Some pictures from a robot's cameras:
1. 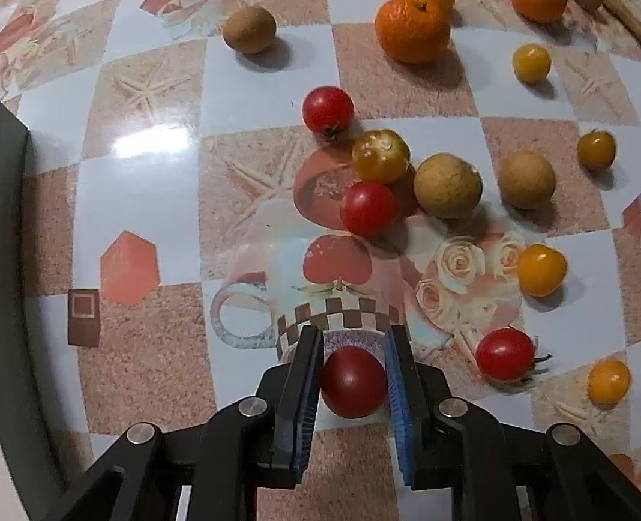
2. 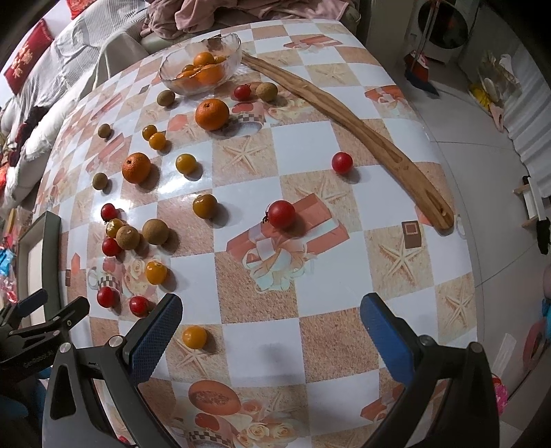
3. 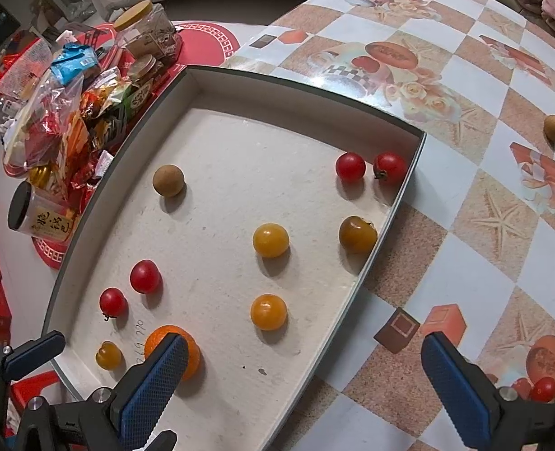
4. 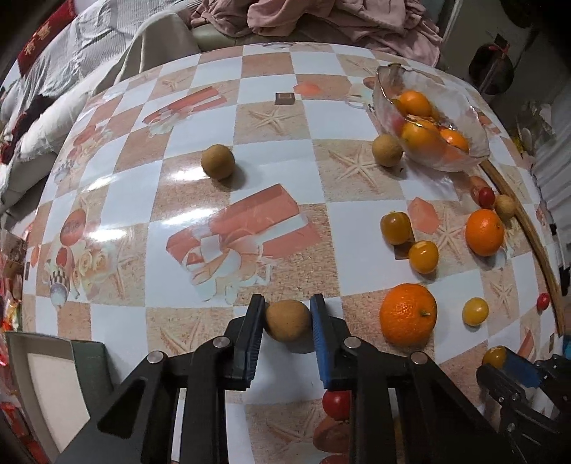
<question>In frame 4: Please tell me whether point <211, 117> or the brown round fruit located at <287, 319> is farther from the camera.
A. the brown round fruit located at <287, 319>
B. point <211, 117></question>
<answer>B</answer>
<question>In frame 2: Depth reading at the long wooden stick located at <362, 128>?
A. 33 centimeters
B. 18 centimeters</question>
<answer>B</answer>
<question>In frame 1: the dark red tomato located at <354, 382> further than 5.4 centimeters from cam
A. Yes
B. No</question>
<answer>A</answer>
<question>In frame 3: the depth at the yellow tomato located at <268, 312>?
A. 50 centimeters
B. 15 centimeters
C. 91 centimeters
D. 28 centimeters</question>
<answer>B</answer>
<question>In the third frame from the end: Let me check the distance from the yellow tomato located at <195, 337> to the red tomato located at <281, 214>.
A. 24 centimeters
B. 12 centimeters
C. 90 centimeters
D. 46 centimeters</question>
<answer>B</answer>
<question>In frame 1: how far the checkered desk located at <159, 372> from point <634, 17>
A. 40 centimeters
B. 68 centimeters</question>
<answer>A</answer>
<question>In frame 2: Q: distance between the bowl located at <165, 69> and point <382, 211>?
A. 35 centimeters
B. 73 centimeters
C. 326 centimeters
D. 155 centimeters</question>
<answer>A</answer>
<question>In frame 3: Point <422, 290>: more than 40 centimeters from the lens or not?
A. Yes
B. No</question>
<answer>B</answer>
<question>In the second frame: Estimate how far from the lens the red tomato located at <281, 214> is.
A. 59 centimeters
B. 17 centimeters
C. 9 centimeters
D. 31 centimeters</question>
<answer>B</answer>
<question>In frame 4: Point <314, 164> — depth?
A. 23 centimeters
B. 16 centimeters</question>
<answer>B</answer>
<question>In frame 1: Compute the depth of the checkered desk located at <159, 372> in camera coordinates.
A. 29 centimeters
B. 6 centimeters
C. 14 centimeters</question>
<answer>C</answer>
